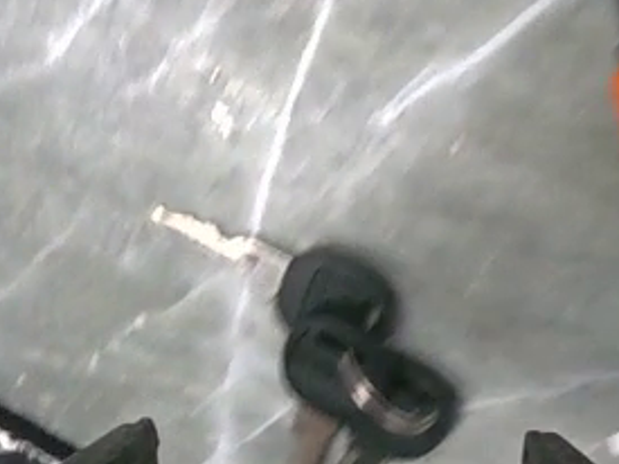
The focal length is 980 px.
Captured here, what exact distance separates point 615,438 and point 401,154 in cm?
7.1

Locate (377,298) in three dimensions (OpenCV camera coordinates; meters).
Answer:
(0.014, 0.013, 0.192)

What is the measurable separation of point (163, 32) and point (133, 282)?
0.05 metres

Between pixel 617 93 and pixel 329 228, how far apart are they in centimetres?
6.3

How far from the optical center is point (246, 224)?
200 millimetres

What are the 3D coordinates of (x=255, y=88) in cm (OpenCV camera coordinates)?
(-1.0, -2.7, 19.0)

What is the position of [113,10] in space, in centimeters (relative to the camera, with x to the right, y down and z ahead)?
(-3.7, -4.2, 19.5)

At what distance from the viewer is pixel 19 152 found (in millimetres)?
211

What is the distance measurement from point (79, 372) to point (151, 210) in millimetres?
45

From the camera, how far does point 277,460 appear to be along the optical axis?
0.21 m

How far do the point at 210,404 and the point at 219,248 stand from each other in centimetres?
3.7

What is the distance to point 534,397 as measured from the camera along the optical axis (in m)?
0.19

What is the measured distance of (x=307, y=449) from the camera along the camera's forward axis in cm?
21.1

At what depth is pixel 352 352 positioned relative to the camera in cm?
19.1

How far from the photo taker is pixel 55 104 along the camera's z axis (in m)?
0.20

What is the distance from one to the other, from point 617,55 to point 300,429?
0.10m

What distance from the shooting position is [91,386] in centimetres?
22.4

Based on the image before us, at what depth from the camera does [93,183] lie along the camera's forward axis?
20.7 cm
